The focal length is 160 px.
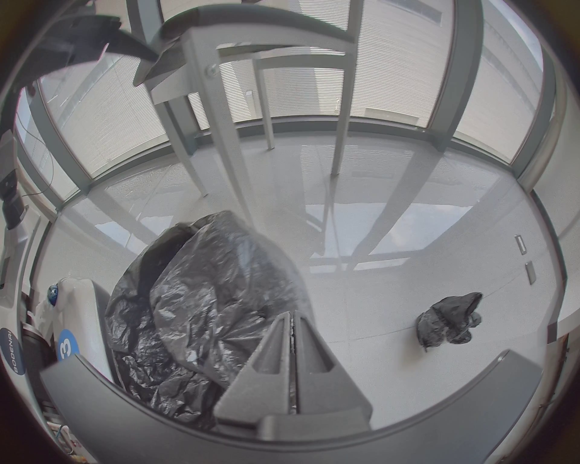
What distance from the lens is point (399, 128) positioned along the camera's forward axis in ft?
2.19

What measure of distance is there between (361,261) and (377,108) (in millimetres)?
886

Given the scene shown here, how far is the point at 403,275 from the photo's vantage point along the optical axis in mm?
340

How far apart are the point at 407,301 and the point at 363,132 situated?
84.0 cm

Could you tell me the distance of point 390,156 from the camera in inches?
23.93

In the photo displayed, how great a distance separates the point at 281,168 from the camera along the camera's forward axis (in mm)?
587

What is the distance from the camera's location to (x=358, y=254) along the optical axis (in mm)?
383

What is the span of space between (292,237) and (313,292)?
0.16 meters

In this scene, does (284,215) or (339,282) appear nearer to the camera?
(339,282)

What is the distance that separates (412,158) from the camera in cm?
60.2

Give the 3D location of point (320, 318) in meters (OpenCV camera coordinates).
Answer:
(0.067, 0.189, 0.313)

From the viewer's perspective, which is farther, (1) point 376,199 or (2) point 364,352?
(1) point 376,199

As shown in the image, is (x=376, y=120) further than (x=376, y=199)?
Yes

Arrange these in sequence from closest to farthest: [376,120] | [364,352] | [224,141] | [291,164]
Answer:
[224,141] < [364,352] < [291,164] < [376,120]

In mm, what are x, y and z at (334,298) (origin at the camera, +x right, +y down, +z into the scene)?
(102, 150, 333)

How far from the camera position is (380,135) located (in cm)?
71.2

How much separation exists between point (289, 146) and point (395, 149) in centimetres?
53.8

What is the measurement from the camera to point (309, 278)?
0.36m

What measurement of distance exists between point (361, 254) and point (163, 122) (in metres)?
0.64

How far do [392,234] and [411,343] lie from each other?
0.29m

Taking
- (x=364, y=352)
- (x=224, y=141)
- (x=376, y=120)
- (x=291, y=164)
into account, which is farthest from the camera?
(x=376, y=120)

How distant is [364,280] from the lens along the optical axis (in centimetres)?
34.6

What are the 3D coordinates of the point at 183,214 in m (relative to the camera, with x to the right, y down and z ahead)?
(-0.389, -0.065, 0.505)
